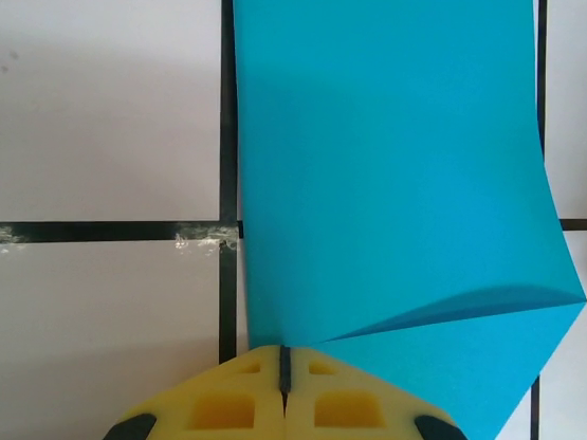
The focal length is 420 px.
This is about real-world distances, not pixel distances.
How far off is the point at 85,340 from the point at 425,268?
0.275 ft

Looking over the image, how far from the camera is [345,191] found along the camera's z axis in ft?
0.338

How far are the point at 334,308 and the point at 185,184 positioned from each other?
0.152ft

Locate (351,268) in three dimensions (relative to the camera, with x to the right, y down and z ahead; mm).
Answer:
(14, 12, 104)

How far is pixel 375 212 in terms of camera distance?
0.107 meters

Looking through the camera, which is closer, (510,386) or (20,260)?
(20,260)

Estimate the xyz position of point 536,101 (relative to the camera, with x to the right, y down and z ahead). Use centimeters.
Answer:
(7.6, -3.7, 13.1)

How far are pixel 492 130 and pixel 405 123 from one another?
31mm

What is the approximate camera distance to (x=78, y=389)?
0.264ft

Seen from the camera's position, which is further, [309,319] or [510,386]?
[510,386]

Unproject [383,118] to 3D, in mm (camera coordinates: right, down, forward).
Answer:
(23, -26, 107)

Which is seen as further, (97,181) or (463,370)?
(463,370)

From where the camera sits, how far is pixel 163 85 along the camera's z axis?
85 mm

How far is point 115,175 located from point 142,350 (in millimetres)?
36

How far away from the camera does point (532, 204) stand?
0.131m

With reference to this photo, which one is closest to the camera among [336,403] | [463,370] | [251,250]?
[336,403]

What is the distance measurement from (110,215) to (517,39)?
0.410 feet

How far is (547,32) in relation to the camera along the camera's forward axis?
13.3 cm

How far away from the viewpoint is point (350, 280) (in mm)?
104

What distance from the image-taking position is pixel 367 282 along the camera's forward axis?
10.6cm

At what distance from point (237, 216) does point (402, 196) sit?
0.045 metres

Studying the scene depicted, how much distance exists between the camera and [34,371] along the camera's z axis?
0.077m

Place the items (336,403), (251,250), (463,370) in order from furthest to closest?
(463,370), (251,250), (336,403)
